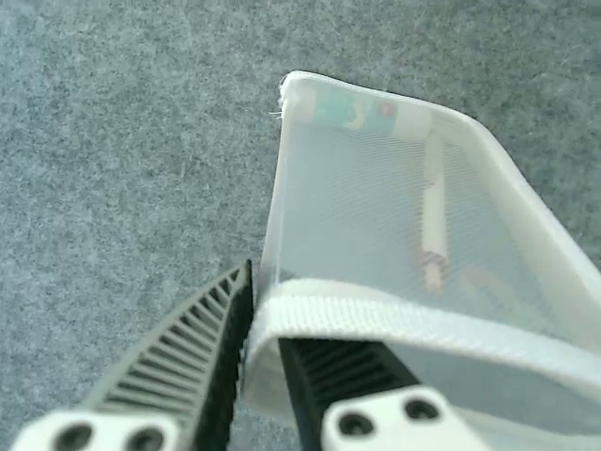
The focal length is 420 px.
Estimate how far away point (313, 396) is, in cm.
8.4
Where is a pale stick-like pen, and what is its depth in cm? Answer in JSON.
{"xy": [433, 221], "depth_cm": 23.1}
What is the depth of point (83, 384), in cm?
26.7
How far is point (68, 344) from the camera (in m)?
0.265
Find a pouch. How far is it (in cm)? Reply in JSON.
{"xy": [376, 197], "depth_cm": 23.8}
